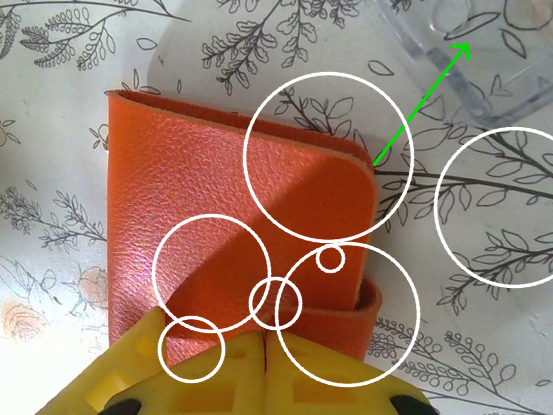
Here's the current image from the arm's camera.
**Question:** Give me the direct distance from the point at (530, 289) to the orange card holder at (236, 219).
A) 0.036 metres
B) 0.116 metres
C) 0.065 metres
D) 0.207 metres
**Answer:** C

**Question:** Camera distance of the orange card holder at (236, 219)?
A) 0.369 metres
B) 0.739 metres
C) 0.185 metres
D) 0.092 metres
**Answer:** D

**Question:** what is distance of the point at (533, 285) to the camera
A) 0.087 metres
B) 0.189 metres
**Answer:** A

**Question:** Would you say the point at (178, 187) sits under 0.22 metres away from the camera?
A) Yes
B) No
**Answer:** A

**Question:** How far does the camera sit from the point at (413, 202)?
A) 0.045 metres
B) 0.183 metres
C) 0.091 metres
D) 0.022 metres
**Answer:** C

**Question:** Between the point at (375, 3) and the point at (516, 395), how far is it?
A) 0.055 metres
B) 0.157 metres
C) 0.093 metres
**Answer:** C

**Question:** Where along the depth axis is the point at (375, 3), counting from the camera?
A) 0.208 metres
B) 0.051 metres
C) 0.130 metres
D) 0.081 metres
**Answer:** D

